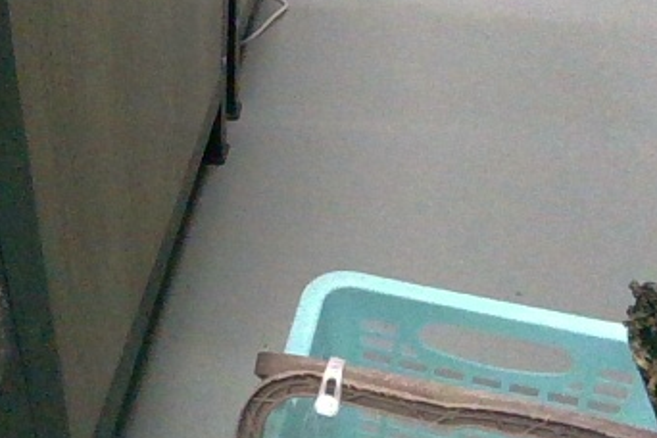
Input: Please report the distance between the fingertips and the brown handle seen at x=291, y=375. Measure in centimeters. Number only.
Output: 31.1
